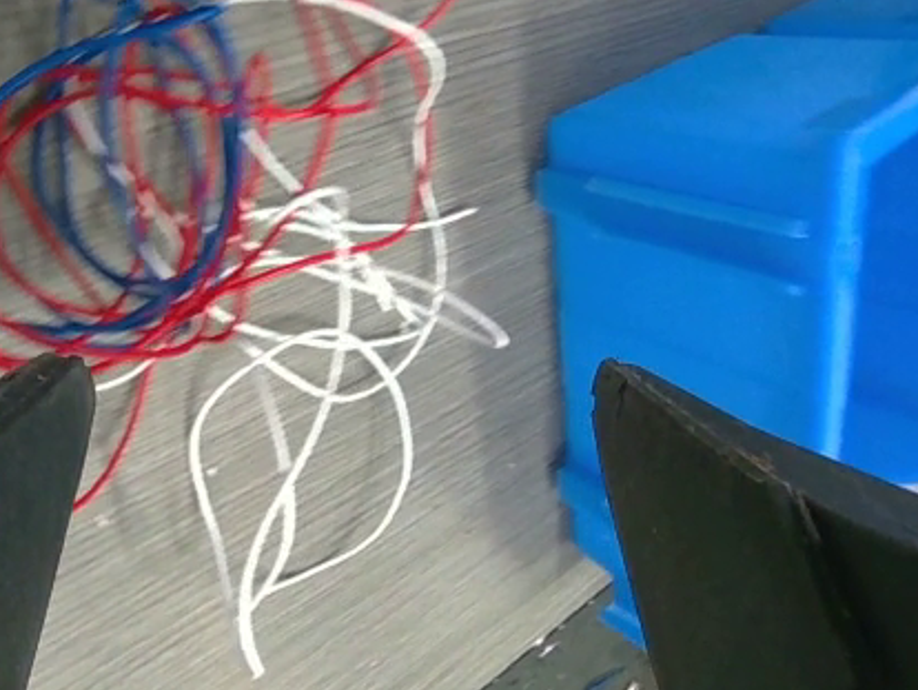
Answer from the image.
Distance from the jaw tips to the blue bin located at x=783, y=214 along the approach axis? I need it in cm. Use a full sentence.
In the pointing direction, the distance still to close between the jaws and the blue bin located at x=783, y=214 is 8.2 cm.

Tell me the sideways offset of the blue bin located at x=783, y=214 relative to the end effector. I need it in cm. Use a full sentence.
Compared with the fingertips, the blue bin located at x=783, y=214 sits off to the side by 12.2 cm right.

